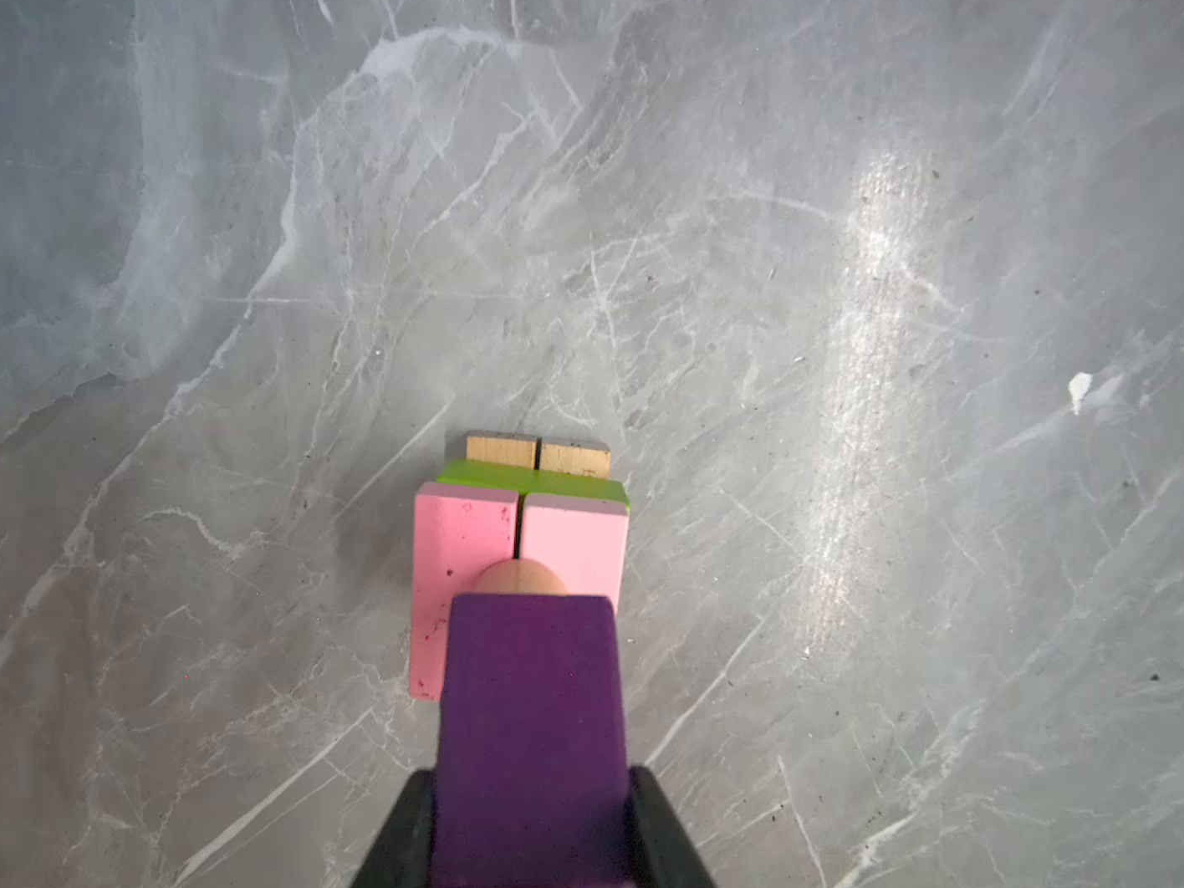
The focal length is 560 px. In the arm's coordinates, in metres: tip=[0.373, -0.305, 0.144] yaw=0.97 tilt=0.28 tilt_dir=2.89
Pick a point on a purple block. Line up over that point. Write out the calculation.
Purple block: at (531, 773)
Going straight down, the gripper lands at: (526, 806)
Gap right in the picture ≈ 0.002 m
Gap up in the picture ≈ 0.010 m
Picture right, in the arm's axes = (cos(yaw), sin(yaw)) = (cos(0.97), sin(0.97)) = (0.565, 0.825)
Picture up, in the arm's axes = (-sin(yaw), cos(yaw)) = (-0.825, 0.565)
Move = gap right · picture right + gap up · picture up = 0.002 · (0.565, 0.825) + 0.010 · (-0.825, 0.565) = (-0.007, 0.007) m
Goal = tip + move = (0.373, -0.305) + (-0.007, 0.007) = (0.366, -0.298) m
Distance to move = √((-0.007)² + 0.007²) = 0.010 m
Lined up before moving (within 0.02 m)? 0.010 < 0.02, so yes
